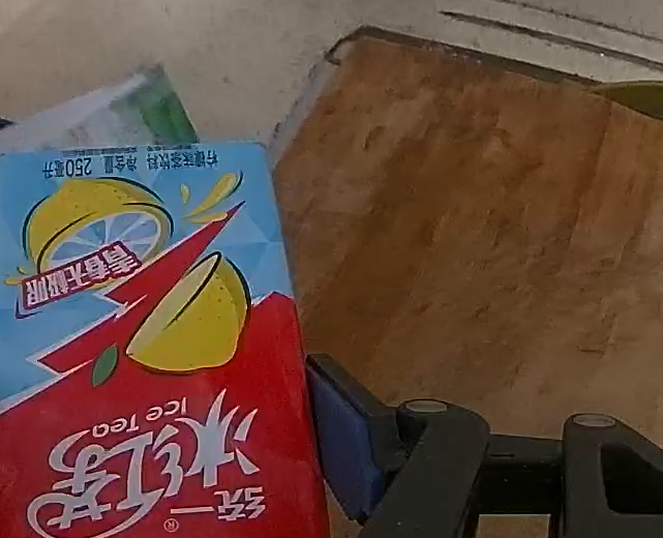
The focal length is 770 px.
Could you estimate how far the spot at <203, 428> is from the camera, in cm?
It's about 10.9 centimeters away.
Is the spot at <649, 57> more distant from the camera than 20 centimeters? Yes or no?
yes
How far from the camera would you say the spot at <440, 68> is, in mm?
That's 278 millimeters.
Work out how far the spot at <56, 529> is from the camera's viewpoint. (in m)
Close to 0.097 meters.
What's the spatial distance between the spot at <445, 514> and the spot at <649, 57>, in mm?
Somewhere around 278 millimeters.
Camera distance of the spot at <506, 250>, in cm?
The depth is 23.5 centimeters.
